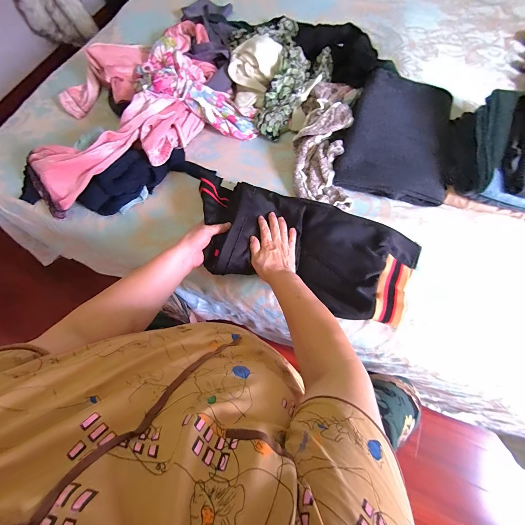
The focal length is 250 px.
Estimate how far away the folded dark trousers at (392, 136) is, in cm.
62.0
